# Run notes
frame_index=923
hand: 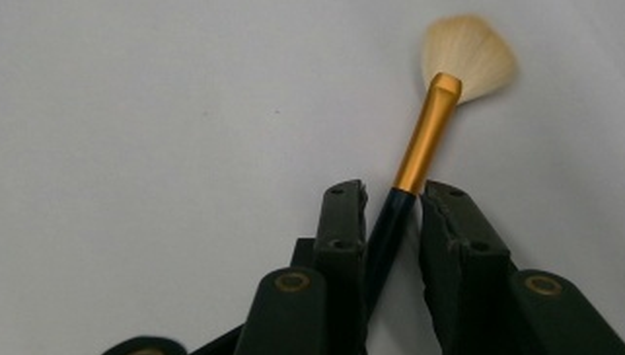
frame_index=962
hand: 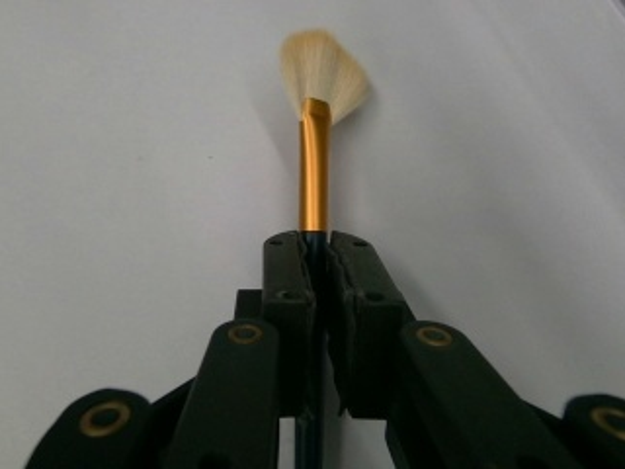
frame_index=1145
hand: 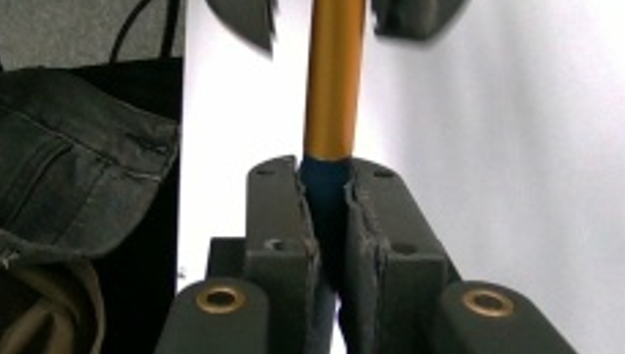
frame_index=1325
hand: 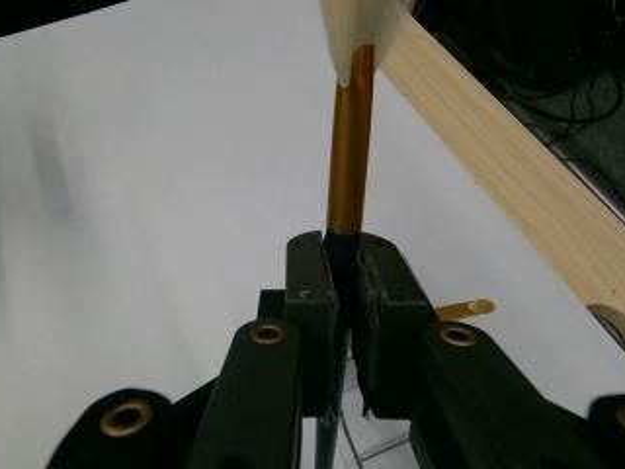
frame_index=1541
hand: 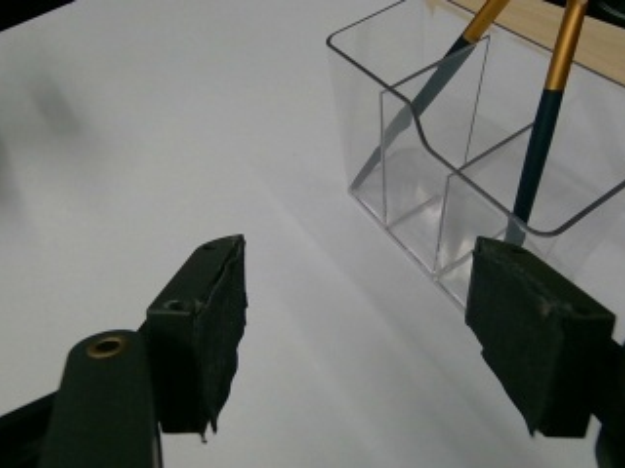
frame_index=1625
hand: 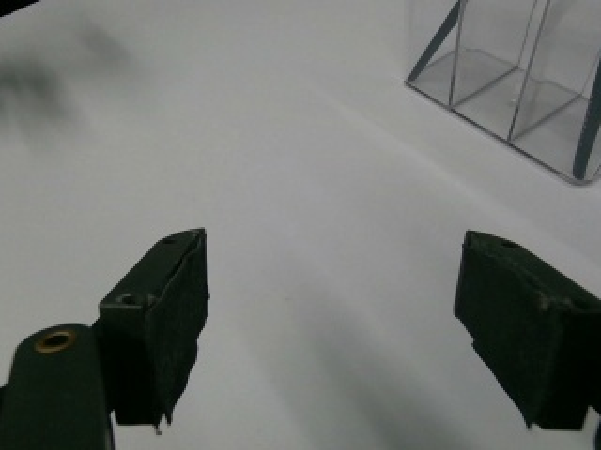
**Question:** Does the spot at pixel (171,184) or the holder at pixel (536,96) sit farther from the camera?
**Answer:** the spot at pixel (171,184)

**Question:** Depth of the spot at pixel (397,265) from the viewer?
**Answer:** approx. 18.6cm

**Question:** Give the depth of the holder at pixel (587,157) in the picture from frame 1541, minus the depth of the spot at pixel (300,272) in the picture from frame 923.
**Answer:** 10.6cm

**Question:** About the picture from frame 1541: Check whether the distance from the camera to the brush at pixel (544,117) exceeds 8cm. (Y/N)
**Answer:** Y

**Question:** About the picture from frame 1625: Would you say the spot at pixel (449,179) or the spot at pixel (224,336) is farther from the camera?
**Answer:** the spot at pixel (449,179)

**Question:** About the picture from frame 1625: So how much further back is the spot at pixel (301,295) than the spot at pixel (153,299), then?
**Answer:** approx. 11.6cm

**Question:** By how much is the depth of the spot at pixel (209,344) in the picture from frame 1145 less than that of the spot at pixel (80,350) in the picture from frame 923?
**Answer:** 5.4cm

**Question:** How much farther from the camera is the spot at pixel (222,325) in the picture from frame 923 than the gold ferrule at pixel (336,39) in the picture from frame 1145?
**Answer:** 2.7cm

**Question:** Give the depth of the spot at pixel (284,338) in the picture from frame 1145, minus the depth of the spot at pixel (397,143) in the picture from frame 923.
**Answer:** -3.9cm

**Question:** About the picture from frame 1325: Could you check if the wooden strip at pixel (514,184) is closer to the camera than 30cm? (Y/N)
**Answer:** N

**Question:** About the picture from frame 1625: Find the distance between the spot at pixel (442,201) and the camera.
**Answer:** approx. 20.3cm

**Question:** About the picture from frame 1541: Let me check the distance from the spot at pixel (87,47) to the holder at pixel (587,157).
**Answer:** approx. 46.7cm

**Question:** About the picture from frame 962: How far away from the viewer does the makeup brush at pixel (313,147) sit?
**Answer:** approx. 9.3cm

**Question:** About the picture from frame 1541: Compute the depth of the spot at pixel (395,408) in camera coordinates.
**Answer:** approx. 19.1cm

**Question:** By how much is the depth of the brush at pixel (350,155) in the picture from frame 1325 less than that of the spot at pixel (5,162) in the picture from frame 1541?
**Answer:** 26.1cm

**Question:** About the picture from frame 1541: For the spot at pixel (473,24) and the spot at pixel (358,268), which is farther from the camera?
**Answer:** the spot at pixel (358,268)

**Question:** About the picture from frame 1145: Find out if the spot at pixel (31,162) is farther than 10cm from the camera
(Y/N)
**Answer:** Y

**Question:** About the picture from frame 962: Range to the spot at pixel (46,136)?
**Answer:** approx. 12.8cm

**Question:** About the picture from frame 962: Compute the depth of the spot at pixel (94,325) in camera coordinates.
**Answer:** approx. 11.4cm

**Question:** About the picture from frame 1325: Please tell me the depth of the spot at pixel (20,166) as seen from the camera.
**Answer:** approx. 37.7cm

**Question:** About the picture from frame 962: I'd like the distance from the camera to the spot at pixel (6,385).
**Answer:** approx. 11.0cm

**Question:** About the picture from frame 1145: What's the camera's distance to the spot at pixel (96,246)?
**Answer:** approx. 29.1cm

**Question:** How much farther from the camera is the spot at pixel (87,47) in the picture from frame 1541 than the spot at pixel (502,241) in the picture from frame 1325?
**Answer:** 10.0cm

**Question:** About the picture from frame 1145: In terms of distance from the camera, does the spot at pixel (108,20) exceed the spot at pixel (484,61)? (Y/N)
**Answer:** Y

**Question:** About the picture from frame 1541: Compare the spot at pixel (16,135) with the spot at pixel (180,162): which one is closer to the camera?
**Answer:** the spot at pixel (180,162)

